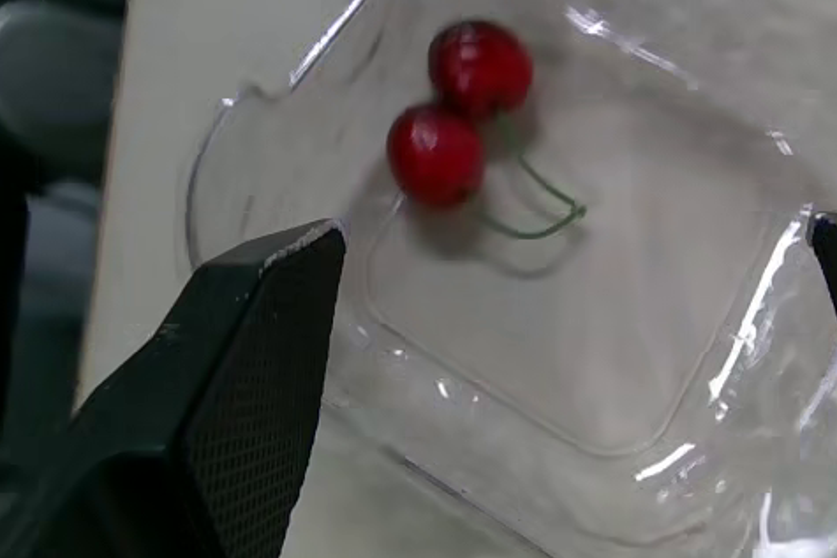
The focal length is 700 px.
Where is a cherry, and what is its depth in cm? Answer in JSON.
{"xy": [480, 67], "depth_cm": 20.3}
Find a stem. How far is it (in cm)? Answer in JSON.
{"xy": [575, 217], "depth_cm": 21.5}
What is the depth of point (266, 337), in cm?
7.0
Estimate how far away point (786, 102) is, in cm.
22.5
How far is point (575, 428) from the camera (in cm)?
19.7
